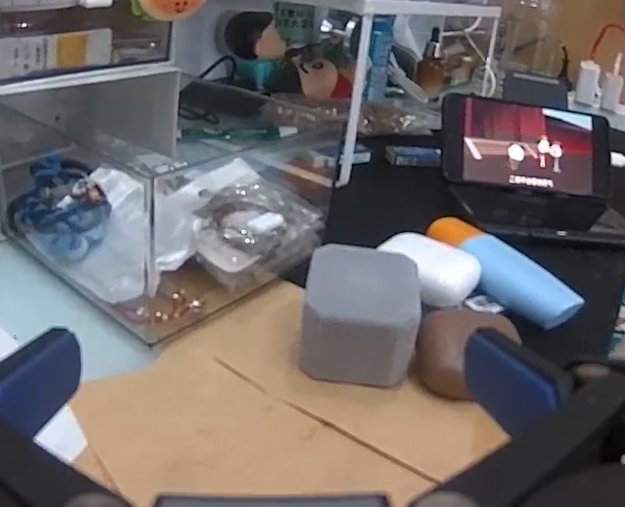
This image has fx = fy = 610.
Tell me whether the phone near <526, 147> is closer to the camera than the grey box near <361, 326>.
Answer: no
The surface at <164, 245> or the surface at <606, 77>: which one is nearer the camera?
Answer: the surface at <164, 245>
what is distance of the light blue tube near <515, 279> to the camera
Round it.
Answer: 0.31 meters
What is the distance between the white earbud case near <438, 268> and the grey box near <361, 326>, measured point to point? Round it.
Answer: 0.08 meters
